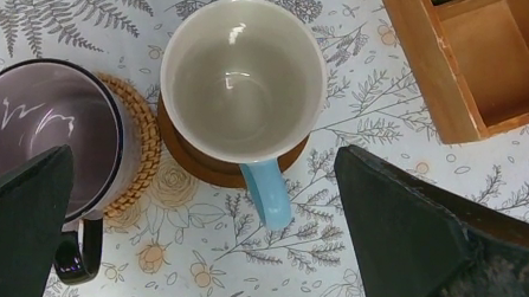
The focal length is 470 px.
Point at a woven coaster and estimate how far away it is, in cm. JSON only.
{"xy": [150, 154], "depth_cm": 32.7}
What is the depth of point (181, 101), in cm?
24.1
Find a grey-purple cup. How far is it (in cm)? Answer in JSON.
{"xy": [40, 105], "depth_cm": 30.1}
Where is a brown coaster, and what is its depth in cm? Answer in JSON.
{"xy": [224, 174], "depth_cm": 31.9}
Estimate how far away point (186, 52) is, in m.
0.25
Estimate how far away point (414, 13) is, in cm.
31.2
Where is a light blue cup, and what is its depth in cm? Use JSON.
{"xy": [243, 70], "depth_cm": 32.6}
